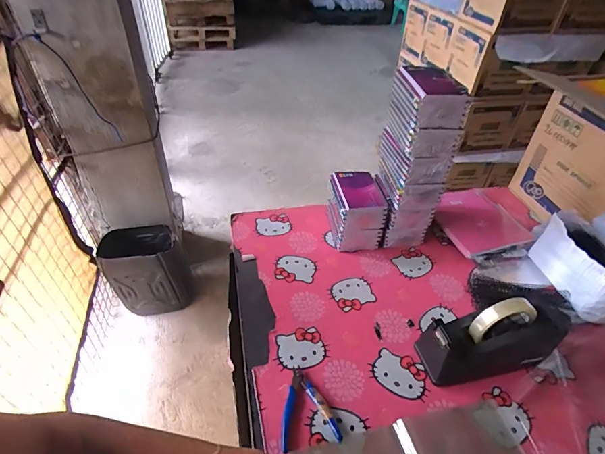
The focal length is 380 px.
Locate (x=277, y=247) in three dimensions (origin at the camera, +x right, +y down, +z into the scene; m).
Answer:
(-0.053, 0.044, 0.816)

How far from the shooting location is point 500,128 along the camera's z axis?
2.17 m

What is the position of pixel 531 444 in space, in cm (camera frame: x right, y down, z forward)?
(32.5, 30.8, 53.8)

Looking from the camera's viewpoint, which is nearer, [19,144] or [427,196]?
[427,196]

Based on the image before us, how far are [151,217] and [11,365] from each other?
852 mm

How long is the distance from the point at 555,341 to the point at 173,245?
56.44 inches

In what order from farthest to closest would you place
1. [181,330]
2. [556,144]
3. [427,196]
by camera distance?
[181,330] > [556,144] > [427,196]

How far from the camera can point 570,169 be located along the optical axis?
2.808 feet

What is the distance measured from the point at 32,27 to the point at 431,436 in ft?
4.88

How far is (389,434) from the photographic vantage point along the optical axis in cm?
54.0

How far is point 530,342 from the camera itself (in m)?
0.58

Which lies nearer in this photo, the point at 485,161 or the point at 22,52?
the point at 22,52

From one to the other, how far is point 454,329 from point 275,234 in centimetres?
42.2

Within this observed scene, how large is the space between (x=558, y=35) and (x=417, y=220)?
5.841 ft

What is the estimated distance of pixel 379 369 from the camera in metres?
0.61

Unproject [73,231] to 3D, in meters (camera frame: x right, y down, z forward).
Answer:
(-0.861, 0.016, 1.423)

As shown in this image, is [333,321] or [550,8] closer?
[333,321]

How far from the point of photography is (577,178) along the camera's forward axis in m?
0.84

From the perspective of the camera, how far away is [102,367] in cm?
149.0

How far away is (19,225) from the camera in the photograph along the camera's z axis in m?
1.09

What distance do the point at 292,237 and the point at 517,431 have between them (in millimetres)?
523

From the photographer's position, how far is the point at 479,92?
2035 millimetres

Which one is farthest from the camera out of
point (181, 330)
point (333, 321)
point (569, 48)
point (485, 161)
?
point (485, 161)
